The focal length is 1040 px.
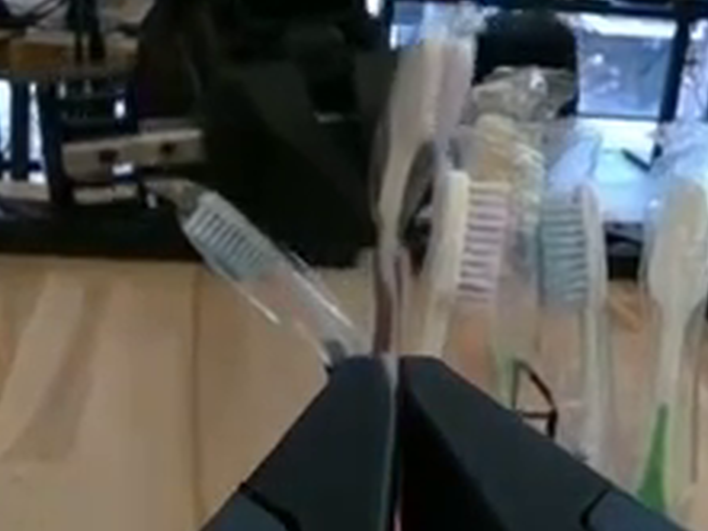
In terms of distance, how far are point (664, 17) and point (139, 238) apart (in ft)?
13.473

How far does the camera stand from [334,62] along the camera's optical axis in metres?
0.363

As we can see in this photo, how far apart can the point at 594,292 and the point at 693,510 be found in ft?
0.930

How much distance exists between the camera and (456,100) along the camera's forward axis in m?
0.243

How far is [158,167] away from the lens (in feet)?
1.156

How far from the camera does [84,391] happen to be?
0.541 meters

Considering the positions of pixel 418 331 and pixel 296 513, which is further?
pixel 418 331

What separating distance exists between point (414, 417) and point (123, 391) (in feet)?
1.557

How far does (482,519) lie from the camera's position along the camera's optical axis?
0.076 metres

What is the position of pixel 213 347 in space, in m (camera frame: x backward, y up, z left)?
(-0.614, -0.048, 0.084)

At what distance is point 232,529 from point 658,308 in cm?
20.5

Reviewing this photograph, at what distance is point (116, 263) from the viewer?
2.372ft

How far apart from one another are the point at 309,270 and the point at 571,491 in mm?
253

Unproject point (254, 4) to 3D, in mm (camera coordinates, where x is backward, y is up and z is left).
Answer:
(-357, 91, 35)

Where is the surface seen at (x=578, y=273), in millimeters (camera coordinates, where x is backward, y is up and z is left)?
(-247, -2, -52)

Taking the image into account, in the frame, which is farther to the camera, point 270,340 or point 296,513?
point 270,340

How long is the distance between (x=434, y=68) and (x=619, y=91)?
4590 millimetres

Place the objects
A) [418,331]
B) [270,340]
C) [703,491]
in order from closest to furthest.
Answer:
[418,331] < [703,491] < [270,340]

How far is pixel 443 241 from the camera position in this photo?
23.5cm

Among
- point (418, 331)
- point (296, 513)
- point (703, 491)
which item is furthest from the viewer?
point (703, 491)

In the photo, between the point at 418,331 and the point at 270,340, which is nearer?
the point at 418,331

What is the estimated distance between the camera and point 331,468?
79mm

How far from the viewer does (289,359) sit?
60.5 centimetres
